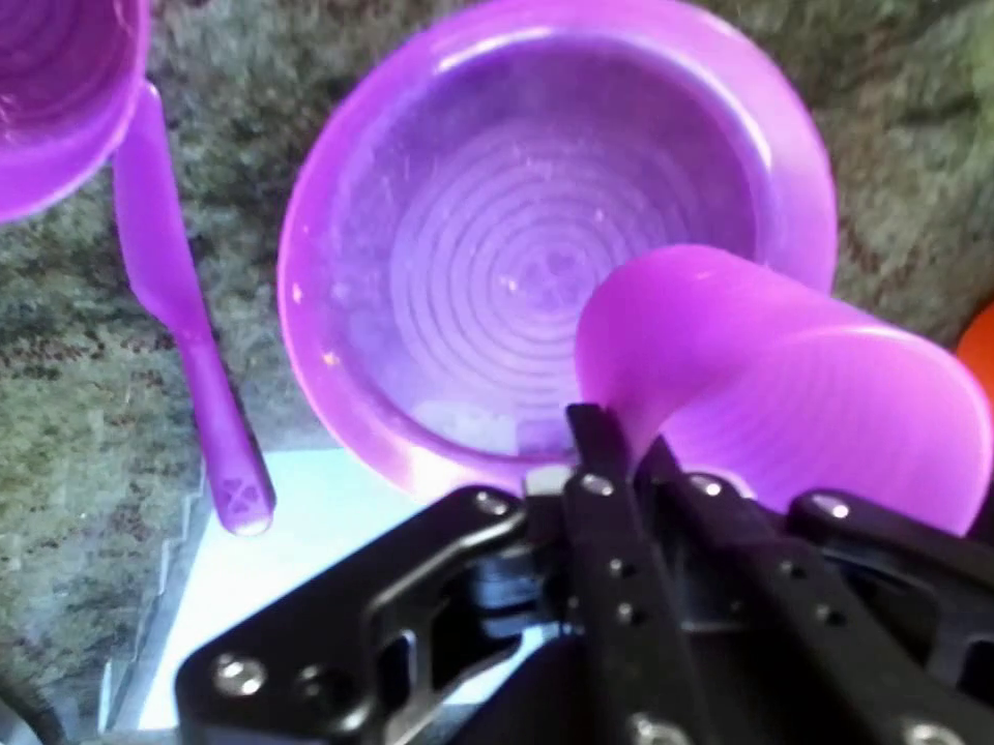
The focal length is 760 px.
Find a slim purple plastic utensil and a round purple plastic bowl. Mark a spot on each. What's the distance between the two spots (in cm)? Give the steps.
Slim purple plastic utensil: pixel (153, 239), depth ≈ 25.3 cm
Round purple plastic bowl: pixel (577, 132), depth ≈ 24.6 cm
Gap in the image plane ≈ 14.4 cm
Depth gap = 25.3 − 24.6 = 0.7 cm
Distance = √(gap in the image plane² + depth gap²) = √(14.4² + 0.7²) = 14.4 cm
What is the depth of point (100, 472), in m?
0.297
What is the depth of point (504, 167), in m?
0.249
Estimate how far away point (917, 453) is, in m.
0.172
